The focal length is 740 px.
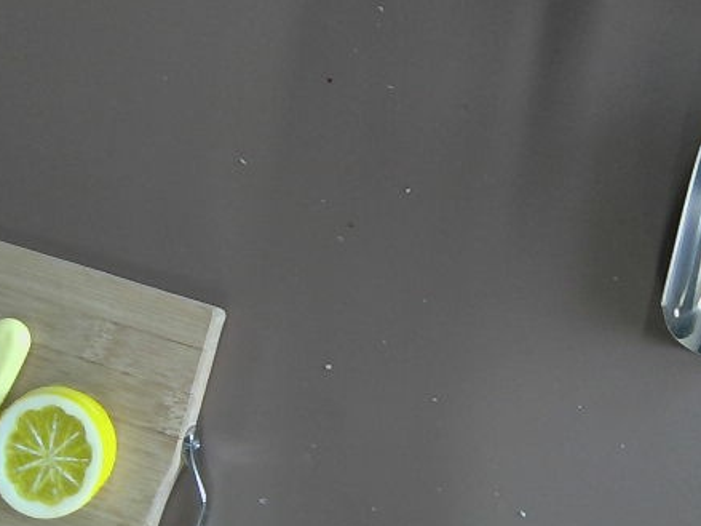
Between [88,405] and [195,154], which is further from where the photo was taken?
[195,154]

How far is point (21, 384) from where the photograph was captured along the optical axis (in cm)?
37.8

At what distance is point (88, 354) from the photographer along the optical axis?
0.375 metres

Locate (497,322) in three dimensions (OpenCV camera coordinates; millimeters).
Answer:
(71, 29, 354)

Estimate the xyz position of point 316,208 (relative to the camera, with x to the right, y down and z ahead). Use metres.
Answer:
(-0.017, -0.027, 0.374)

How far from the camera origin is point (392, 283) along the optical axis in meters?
0.365

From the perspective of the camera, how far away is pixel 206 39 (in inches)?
15.33

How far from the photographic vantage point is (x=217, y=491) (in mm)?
376

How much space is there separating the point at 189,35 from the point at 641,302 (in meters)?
0.263

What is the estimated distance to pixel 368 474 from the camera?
36.2 cm

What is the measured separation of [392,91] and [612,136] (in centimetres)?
11.0

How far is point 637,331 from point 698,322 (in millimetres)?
29

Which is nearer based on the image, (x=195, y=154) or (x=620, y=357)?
(x=620, y=357)

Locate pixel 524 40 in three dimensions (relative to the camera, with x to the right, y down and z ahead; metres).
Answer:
(0.085, -0.109, 0.359)

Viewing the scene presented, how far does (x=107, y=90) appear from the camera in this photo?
398 millimetres

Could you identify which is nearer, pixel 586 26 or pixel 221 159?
pixel 586 26

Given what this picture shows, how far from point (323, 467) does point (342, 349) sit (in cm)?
6.0

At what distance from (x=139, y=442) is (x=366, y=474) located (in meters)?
0.112

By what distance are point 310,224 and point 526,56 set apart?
134 millimetres

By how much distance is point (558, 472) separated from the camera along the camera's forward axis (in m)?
0.345

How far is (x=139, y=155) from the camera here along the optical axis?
39.3 centimetres
